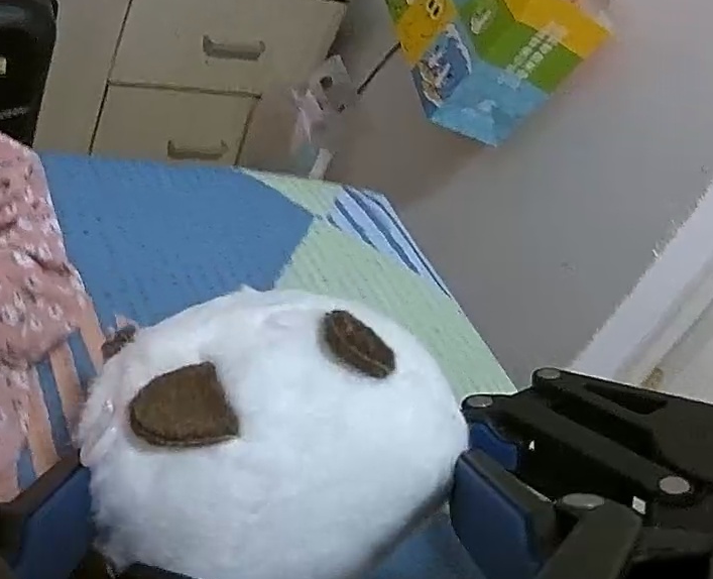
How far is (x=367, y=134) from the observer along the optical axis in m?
1.083

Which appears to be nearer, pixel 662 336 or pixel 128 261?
pixel 128 261

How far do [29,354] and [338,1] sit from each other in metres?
1.002

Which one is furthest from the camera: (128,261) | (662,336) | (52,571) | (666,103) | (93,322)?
(662,336)

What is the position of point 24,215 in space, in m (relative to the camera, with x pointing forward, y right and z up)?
(0.214, -0.101, 0.023)

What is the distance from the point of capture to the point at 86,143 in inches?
41.29

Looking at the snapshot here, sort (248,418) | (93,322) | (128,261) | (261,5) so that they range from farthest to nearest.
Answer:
1. (261,5)
2. (128,261)
3. (93,322)
4. (248,418)

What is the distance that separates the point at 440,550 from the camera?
0.223m

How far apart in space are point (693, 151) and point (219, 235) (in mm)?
528

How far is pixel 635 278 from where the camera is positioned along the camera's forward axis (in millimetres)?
709

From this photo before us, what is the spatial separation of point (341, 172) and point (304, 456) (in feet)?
3.361

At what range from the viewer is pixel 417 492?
0.449 feet

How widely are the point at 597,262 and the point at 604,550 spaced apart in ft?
2.286

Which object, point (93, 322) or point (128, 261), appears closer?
point (93, 322)

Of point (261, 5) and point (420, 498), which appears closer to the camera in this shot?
point (420, 498)

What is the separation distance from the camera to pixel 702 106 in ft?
2.099

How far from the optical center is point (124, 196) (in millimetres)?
286

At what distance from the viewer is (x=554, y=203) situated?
0.795 meters

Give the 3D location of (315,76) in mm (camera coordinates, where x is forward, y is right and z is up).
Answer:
(1121, -59, 326)

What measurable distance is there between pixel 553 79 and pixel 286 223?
20.64 inches

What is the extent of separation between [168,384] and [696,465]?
123 mm

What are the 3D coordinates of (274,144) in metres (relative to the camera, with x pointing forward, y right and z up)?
(1.132, -0.123, 0.221)

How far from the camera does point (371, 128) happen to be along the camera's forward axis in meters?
1.079
